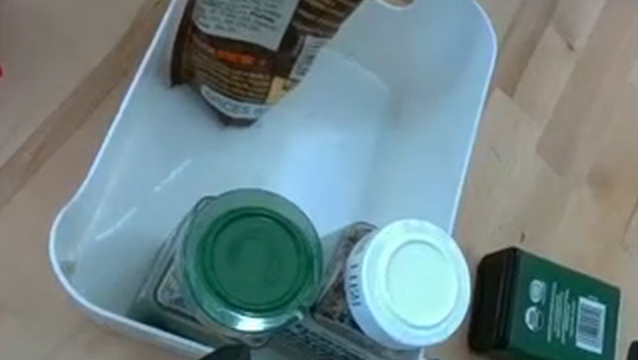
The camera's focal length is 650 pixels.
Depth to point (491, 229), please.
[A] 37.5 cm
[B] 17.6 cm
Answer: A
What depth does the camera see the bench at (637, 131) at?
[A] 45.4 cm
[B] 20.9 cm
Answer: A
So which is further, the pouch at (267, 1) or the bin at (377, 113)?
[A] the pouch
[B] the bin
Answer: B
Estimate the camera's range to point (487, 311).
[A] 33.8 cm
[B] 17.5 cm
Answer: A
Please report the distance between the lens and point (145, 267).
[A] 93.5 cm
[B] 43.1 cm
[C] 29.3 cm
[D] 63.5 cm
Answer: C
